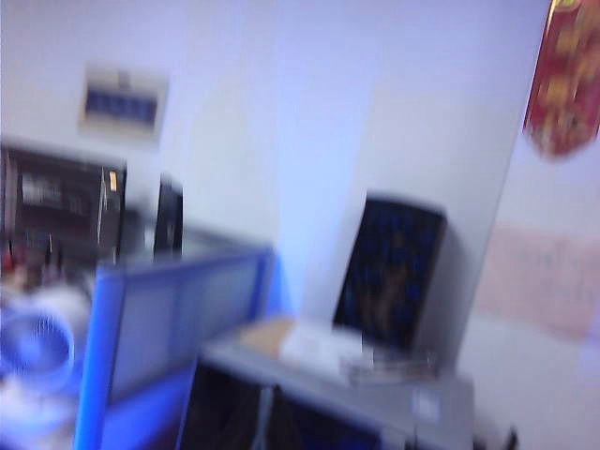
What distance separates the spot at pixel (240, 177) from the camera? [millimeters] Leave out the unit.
1418

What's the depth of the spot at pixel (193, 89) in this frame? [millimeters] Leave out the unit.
1477

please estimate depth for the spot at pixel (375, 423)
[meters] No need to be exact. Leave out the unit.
0.63

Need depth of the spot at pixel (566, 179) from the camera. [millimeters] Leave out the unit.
894

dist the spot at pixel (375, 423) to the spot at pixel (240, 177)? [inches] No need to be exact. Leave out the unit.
38

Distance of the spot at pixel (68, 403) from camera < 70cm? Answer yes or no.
No

